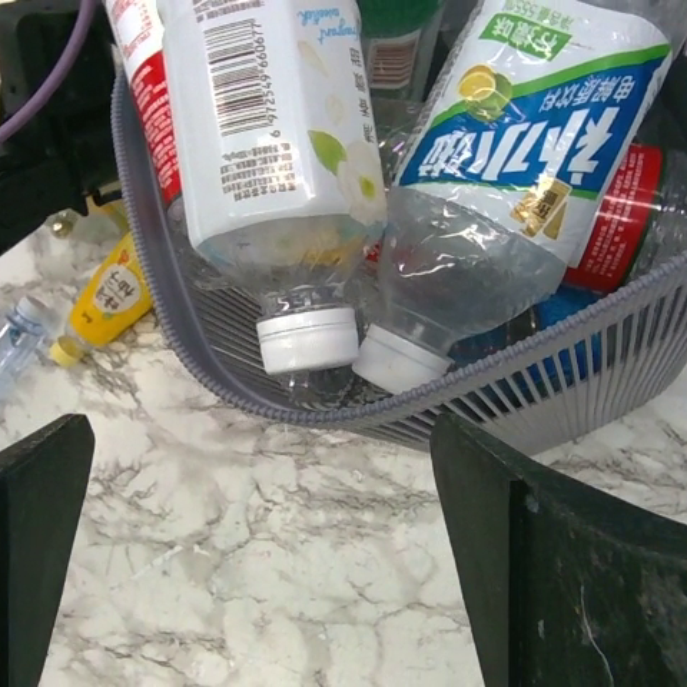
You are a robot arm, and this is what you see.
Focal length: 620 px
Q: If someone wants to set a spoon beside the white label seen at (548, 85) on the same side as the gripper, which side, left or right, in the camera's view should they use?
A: Left.
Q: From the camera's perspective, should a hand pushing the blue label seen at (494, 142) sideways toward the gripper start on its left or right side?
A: Right.
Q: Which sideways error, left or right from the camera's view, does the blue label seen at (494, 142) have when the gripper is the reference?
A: Right.
